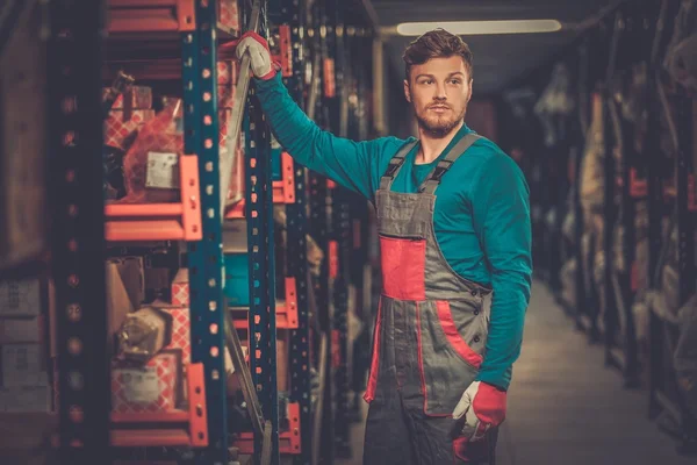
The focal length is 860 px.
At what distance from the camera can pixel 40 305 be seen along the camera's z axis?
2.70 metres

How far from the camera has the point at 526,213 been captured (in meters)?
2.79

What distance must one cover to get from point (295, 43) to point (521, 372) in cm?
438

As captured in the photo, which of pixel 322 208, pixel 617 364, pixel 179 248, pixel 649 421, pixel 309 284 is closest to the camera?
pixel 179 248

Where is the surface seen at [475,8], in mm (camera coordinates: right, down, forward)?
(1160, -2040, 7879)

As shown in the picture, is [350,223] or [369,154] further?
[350,223]

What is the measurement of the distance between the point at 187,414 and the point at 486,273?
1118 millimetres

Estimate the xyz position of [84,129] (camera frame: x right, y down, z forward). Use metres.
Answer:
(-0.57, -0.22, 1.87)

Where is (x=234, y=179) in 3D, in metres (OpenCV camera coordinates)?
(-0.43, -0.20, 3.24)

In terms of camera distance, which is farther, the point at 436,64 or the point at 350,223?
the point at 350,223

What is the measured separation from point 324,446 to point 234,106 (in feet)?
8.69

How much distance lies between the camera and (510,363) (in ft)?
9.10

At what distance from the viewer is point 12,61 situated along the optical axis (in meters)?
1.59

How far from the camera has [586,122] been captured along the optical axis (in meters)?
9.11

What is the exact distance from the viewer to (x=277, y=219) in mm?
4219

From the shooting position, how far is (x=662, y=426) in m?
5.56

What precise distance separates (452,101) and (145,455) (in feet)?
5.62

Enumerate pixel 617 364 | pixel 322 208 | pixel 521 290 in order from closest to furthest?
pixel 521 290, pixel 322 208, pixel 617 364

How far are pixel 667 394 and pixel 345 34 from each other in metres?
3.32

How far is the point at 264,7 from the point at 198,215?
1.14 meters

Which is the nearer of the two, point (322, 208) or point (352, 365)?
point (322, 208)

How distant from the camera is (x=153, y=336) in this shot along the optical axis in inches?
102

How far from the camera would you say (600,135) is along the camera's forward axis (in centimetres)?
813
